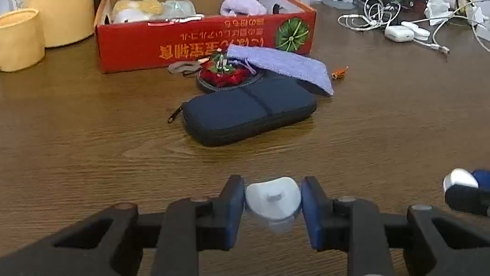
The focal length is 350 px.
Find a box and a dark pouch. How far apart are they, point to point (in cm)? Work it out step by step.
Box: pixel (131, 46), depth ≈ 43.2 cm
Dark pouch: pixel (233, 115), depth ≈ 33.3 cm
Offset in the image plane ≈ 17.5 cm
Depth offset = 43.2 − 33.3 = 9.9 cm
Distance = √(offset in the image plane² + depth offset²) = √(17.5² + 9.9²) = 20.1 cm
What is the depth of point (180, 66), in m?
0.46
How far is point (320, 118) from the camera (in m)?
0.39
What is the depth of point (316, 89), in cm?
44.4
